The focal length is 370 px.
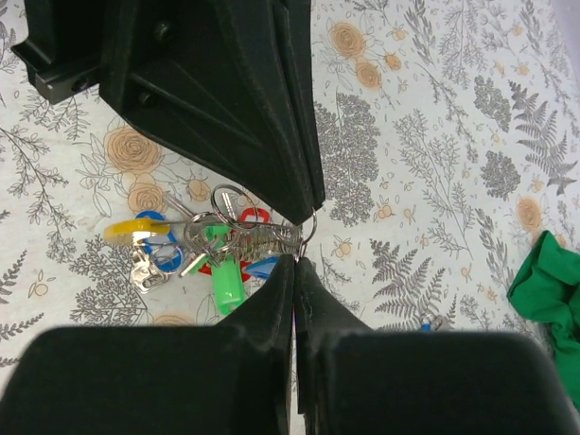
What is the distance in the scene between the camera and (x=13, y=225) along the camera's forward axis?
9.68 inches

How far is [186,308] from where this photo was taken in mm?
275

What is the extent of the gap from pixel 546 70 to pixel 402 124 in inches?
10.68

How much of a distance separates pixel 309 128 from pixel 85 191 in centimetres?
20.4

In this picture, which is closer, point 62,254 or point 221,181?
point 62,254

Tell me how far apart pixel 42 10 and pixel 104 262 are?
0.638 feet

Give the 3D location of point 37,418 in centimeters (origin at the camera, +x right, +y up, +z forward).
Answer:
(-2.0, -1.6, 3.0)

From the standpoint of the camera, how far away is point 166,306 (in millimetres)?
270

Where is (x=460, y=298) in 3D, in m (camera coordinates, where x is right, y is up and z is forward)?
(0.171, -0.081, 0.366)

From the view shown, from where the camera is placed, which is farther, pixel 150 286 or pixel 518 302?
pixel 518 302

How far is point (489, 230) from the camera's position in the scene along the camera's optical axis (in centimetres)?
39.7

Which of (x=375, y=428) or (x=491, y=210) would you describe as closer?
(x=375, y=428)

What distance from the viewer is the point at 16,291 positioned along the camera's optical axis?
24.0 cm

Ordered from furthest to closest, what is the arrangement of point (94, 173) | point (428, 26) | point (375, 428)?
point (428, 26) → point (94, 173) → point (375, 428)

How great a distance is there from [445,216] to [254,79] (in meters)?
0.326

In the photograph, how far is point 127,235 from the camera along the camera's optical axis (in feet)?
0.873

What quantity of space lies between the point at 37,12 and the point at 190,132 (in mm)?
55

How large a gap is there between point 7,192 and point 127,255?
0.284 ft

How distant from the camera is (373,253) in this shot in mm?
340

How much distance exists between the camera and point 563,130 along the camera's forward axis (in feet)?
1.564

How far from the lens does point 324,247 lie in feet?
1.061

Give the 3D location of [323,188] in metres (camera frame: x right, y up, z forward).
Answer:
(0.013, 0.011, 0.145)

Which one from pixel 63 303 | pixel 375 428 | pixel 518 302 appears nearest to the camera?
pixel 375 428
